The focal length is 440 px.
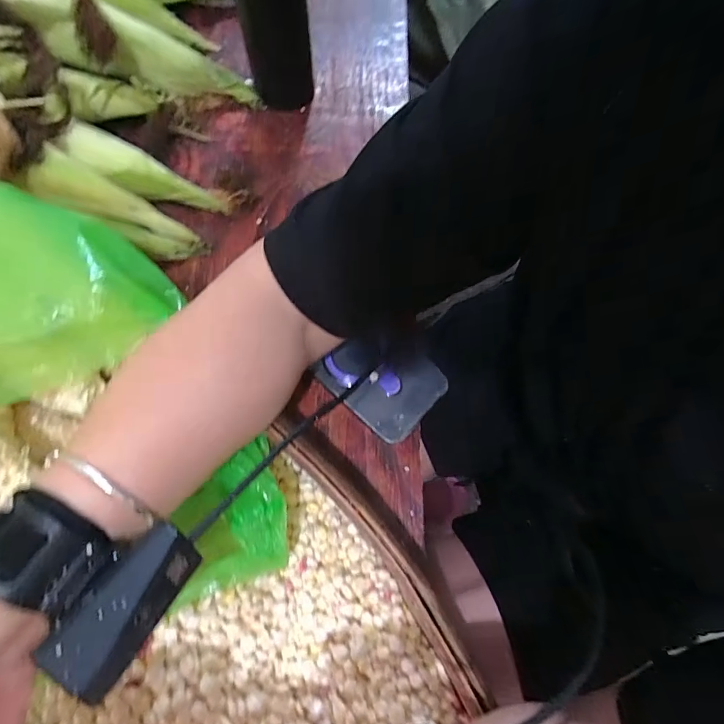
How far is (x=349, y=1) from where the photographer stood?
52.4 centimetres

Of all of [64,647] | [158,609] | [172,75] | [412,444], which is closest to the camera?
[64,647]

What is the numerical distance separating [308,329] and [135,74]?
13.63 inches

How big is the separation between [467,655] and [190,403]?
234 mm

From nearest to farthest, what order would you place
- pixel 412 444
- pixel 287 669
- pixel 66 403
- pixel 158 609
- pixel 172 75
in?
pixel 158 609 → pixel 66 403 → pixel 287 669 → pixel 412 444 → pixel 172 75

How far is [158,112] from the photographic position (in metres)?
0.428

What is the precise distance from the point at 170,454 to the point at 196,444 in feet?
0.046

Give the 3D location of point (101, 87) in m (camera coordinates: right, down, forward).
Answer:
(-0.243, -0.256, 0.406)

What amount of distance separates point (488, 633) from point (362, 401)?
215 millimetres

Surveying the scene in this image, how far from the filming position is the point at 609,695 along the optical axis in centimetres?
26.8

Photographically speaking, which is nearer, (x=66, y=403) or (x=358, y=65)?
(x=66, y=403)

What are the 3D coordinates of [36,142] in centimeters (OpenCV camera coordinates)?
(-26.4, -17.8, 35.4)

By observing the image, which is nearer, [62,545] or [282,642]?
[62,545]

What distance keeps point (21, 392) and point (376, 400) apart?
24.2cm

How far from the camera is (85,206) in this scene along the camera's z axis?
0.366m

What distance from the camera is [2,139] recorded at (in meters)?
0.320

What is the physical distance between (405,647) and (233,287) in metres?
0.273

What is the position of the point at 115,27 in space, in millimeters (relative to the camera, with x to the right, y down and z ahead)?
(-224, -303, 395)

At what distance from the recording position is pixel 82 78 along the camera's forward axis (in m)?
0.402

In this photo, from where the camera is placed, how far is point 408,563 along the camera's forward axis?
11.54 inches

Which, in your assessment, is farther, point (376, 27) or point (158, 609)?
point (376, 27)

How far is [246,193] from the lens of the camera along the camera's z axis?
41.9 cm

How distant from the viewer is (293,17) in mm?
448
